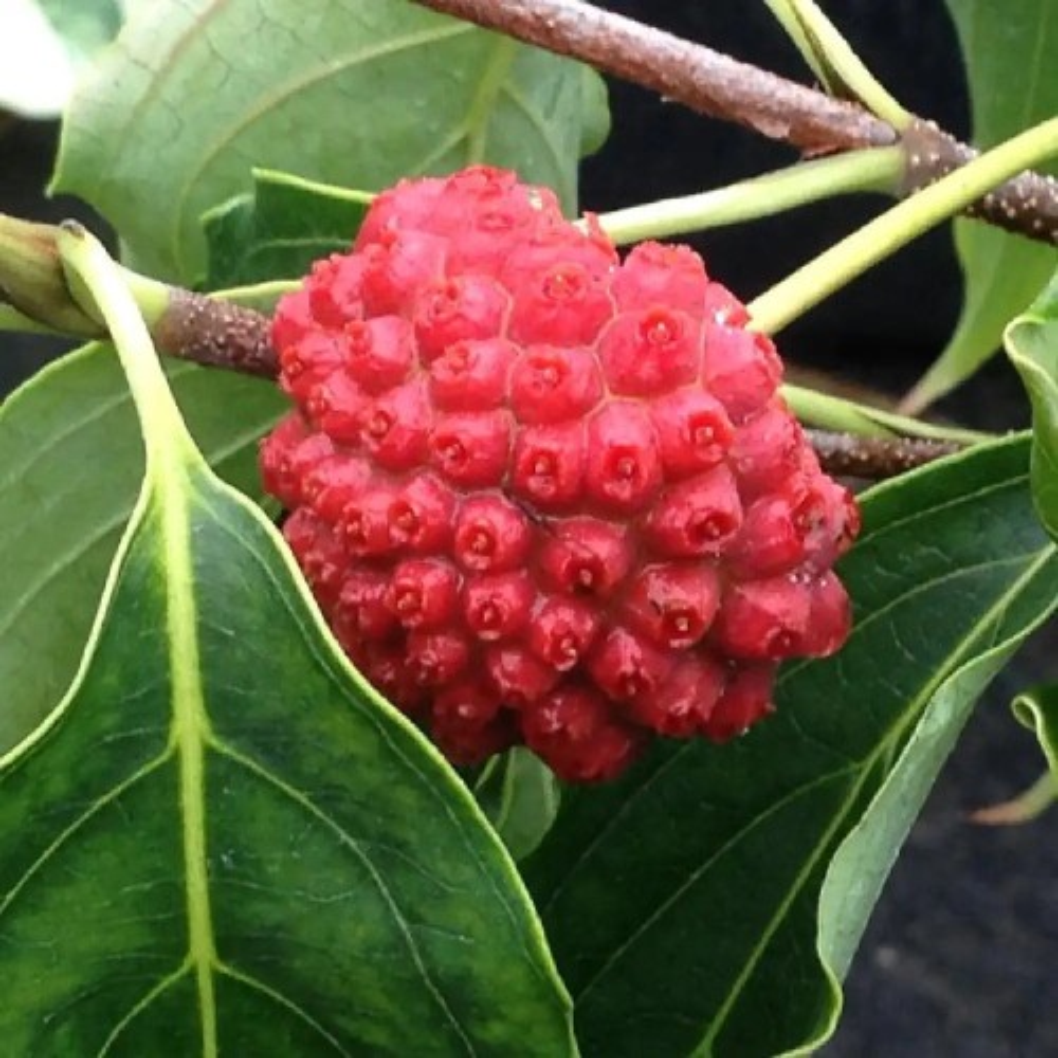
How far is the red aggregate fruit at column 549, row 479 from the green leaf at column 280, row 229, in cm? Format: JSON

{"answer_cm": 3.1}

Give me the depth of the green leaf at column 280, row 229. Answer in cm. Format: JSON

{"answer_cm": 13.6}

Is the camera more than 19 cm away from the yellow-green stem at column 128, row 345? Format: JSON

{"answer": false}

What's nearer the camera in this picture, the red aggregate fruit at column 549, row 479 or the thin twig at column 877, row 453? Format: JSON

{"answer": "red aggregate fruit"}

Order pixel column 803, row 534 and pixel column 557, row 889 by distance to the camera: which is closest? Format: JSON

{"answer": "pixel column 803, row 534"}

Where along the depth axis is pixel column 858, row 174, counting from the camera, in cm? Format: JSON

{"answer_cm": 12.9}

How far does the camera sit from the leaf stem at column 758, row 195, in cm? Format: JSON

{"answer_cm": 12.7}

Can you tell how far pixel column 464, row 441 is from the camera, in cm? Format: JSON

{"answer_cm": 11.0}

